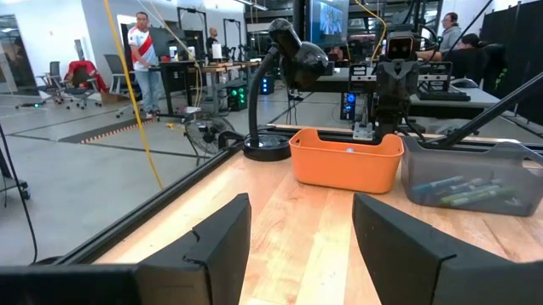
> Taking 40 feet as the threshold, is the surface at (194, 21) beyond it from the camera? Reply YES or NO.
NO.
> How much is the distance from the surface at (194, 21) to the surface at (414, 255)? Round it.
Around 19 feet.
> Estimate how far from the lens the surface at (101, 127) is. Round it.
Around 14 feet.
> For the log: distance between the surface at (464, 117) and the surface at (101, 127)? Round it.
Around 15 feet.
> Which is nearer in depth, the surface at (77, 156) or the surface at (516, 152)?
The surface at (516, 152).
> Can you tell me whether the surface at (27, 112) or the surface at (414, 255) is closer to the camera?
The surface at (414, 255).
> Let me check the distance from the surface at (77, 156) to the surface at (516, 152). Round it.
Around 12 feet.
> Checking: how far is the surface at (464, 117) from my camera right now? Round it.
Around 3 feet.
